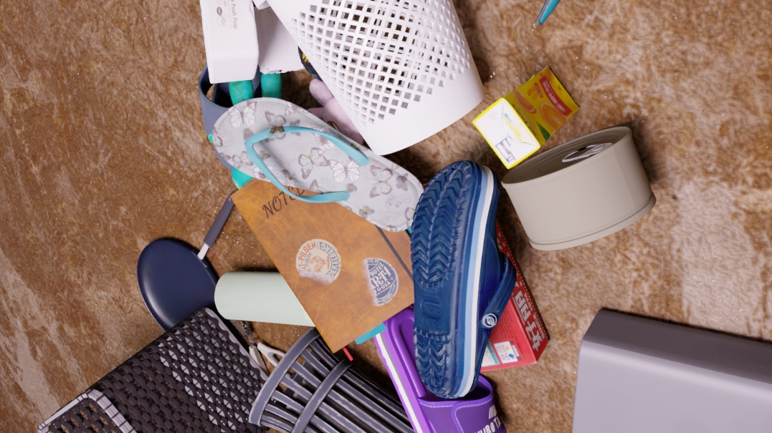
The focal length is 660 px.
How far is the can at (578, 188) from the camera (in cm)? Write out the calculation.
Edge pixels: (517, 215), (643, 165)
Physical size ~ 13.2 cm
Size in pixels = sqrt((643 - 517)**2 + (215 - 165)**2) = 136 px
Depth = focal length * physical size / size in pixels = 660 * 13.2 / 136 = 64.1 cm
